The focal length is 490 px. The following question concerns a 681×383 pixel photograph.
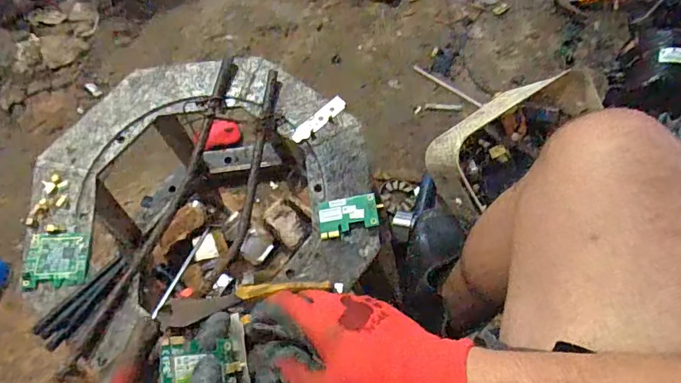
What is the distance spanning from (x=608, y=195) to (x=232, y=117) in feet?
1.396

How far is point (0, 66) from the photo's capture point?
3.702ft

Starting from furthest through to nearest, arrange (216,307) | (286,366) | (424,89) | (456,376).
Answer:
1. (424,89)
2. (216,307)
3. (286,366)
4. (456,376)

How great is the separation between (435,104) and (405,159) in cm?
13.0

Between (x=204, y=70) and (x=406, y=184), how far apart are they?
1.481ft

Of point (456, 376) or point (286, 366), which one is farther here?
point (286, 366)

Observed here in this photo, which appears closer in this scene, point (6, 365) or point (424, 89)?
point (6, 365)

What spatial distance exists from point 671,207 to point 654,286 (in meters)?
0.060

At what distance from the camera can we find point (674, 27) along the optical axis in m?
0.925

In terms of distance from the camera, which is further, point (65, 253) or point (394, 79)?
point (394, 79)

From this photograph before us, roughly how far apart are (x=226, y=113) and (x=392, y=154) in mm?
466

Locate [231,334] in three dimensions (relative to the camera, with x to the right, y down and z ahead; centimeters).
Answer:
(-9.2, 12.1, 40.8)

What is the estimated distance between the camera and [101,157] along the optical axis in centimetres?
58.7

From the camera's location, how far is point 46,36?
3.791 ft

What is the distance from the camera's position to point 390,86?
3.357 feet

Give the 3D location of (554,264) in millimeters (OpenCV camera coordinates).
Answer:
(172, 59, 392)

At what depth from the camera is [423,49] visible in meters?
1.072

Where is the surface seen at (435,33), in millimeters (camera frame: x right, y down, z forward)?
(210, -347, 1078)

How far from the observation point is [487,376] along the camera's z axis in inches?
12.06

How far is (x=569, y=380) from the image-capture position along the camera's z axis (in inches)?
11.84

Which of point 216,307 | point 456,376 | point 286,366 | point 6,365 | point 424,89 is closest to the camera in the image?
point 456,376

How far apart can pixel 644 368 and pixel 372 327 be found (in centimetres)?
17.0

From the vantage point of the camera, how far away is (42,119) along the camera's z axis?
106.3cm
